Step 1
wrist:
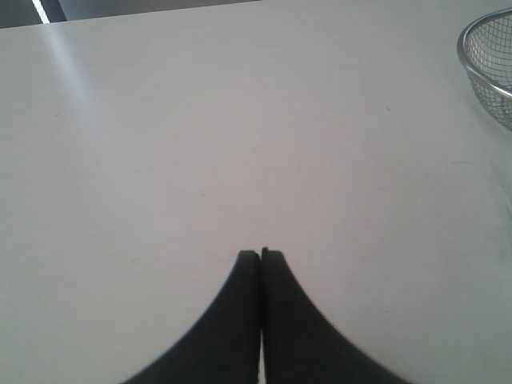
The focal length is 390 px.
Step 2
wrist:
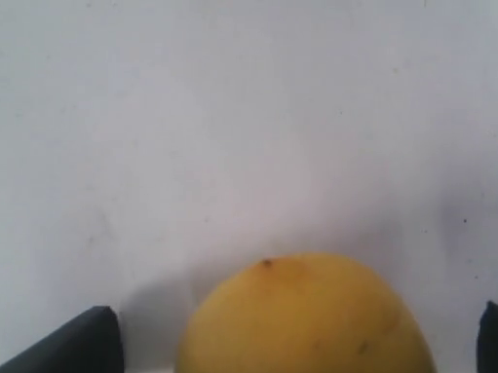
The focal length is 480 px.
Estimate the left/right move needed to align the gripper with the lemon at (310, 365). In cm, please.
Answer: 0.1 centimetres right
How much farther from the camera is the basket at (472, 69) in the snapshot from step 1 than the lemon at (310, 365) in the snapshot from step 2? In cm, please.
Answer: 24.1 centimetres
